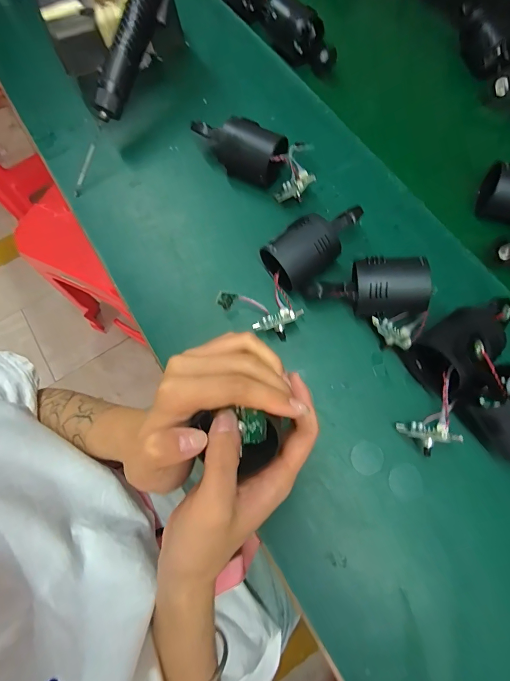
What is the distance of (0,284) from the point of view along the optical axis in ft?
4.17

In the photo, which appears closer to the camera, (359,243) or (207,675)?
(207,675)

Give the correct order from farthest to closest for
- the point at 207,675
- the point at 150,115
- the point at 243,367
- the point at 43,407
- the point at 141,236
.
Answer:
the point at 150,115 > the point at 141,236 > the point at 43,407 > the point at 207,675 > the point at 243,367

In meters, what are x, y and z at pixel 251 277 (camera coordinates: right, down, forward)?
(-0.003, -0.071, 0.391)

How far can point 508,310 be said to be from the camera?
334 millimetres

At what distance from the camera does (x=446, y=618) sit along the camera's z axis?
301 mm

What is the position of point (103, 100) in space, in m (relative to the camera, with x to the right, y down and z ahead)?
(-0.172, -0.275, 0.399)

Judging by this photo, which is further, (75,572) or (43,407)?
(43,407)

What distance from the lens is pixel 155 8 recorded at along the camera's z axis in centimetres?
39.4

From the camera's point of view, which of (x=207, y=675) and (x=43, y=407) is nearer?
(x=207, y=675)

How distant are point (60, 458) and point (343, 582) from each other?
0.831ft

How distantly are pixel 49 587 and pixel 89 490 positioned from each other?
0.237 ft

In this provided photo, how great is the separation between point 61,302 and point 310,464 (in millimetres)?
1162

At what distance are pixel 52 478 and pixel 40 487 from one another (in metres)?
0.01

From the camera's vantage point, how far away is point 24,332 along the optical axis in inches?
50.47

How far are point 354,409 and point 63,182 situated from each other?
0.43 m

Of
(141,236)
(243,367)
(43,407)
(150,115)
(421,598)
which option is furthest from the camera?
(150,115)

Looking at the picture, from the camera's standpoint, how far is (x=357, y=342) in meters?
0.36

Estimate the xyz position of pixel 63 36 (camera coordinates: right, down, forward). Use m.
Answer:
(-0.226, -0.362, 0.412)

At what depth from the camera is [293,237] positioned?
0.34 meters

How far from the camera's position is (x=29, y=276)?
1246mm

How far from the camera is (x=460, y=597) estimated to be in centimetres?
30.4

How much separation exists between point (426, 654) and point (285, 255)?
1.183 ft
